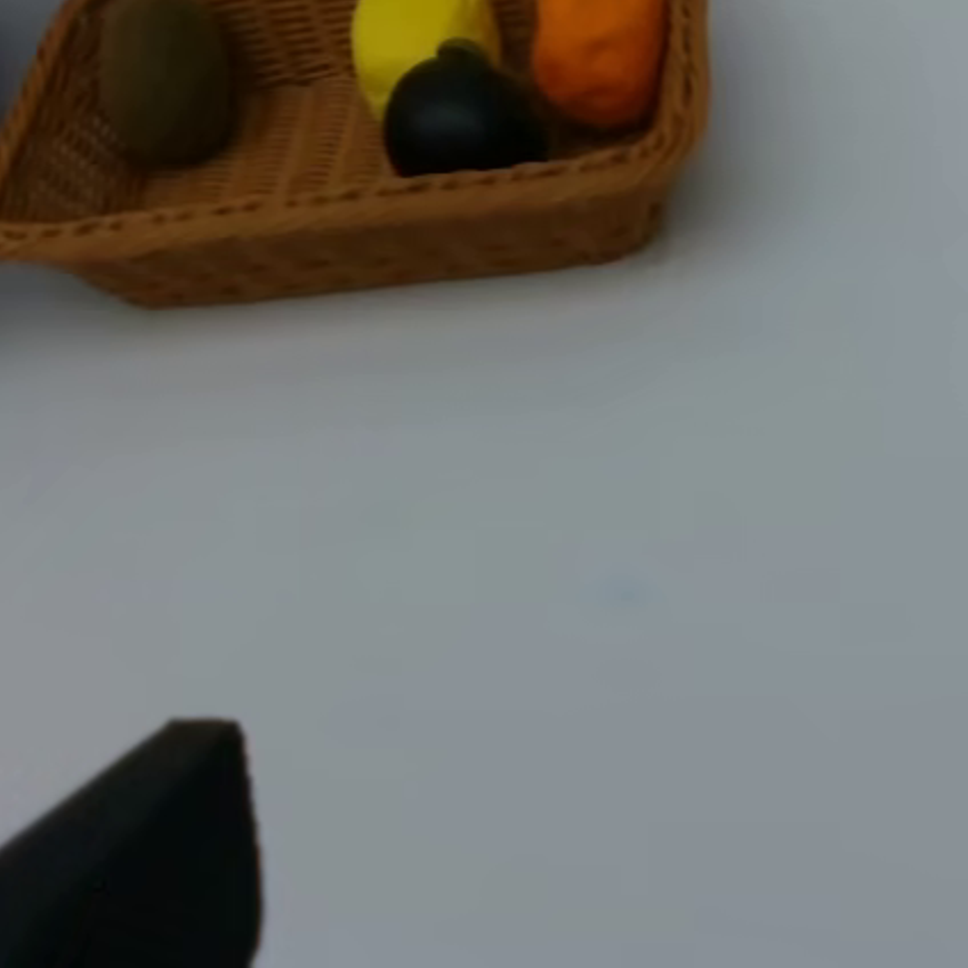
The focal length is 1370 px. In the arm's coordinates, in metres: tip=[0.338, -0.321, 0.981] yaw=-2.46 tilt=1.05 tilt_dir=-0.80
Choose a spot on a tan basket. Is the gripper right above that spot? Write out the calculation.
Tan basket: pixel (329, 213)
Going straight down, the gripper lands: below the image
Error right in the image ≈ -0.174 m
Error up in the image ≈ 0.329 m
Image right, in the arm's axes = (cos(yaw), sin(yaw)) = (cos(-2.46), sin(-2.46)) = (-0.777, -0.630)
Image up, in the arm's axes = (-sin(yaw), cos(yaw)) = (0.630, -0.777)
Move = error right × image right + error up × image up = -0.174 × (-0.777, -0.630) + 0.329 × (0.630, -0.777) = (0.342, -0.146) m
New position = tip + move = (0.338, -0.321) + (0.342, -0.146) = (0.680, -0.467) m
Distance to move = √(0.342² + (-0.146)²) = 0.372 m
Lined up (within 0.02 m)? 0.372 ≥ 0.02, so no
